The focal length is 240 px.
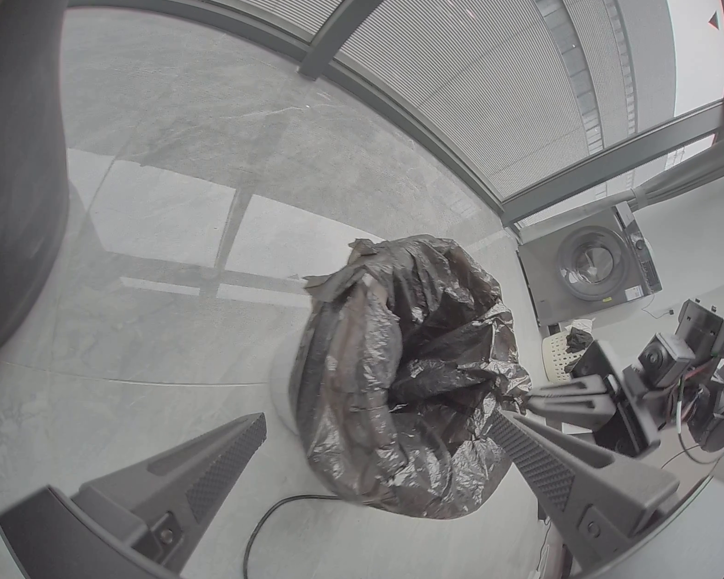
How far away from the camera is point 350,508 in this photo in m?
0.29

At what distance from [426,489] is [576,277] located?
5.350 ft

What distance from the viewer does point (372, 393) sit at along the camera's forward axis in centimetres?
11.0

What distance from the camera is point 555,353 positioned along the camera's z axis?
3.725 feet

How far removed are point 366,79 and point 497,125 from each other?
0.64 meters

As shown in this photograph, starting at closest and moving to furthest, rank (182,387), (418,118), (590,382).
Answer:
1. (590,382)
2. (182,387)
3. (418,118)

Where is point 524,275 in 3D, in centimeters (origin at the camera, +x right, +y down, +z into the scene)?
(110.4, -10.1, 141.8)

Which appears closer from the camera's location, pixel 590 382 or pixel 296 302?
pixel 590 382

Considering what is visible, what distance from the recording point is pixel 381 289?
0.439 ft

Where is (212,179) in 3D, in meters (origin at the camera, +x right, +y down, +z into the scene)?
(-0.240, -0.177, 0.330)

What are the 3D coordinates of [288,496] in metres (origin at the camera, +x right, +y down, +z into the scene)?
(-0.103, 0.274, 0.250)

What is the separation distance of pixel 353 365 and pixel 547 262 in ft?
5.51

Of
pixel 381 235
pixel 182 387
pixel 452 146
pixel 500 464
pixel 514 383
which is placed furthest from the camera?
pixel 452 146

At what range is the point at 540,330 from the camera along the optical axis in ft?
4.39

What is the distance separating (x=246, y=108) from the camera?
0.41 metres

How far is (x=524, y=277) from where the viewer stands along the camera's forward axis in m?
1.38

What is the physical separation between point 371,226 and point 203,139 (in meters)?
0.38

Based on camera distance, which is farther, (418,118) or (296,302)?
(418,118)

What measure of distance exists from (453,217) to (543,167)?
2.892 ft

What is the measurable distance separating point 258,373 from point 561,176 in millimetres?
1798

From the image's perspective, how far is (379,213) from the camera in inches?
22.48

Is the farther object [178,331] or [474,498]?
[178,331]

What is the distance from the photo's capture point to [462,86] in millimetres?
721
